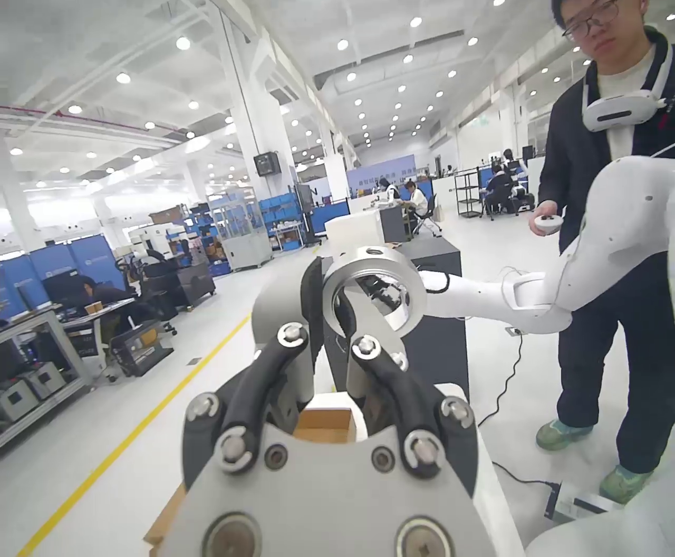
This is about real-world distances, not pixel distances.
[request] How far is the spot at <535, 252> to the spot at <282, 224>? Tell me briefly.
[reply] Best guess: 5.43 m.
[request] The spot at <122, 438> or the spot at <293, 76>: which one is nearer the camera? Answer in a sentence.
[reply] The spot at <122, 438> is closest.
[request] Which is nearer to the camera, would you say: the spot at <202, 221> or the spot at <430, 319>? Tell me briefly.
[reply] Closer: the spot at <430, 319>
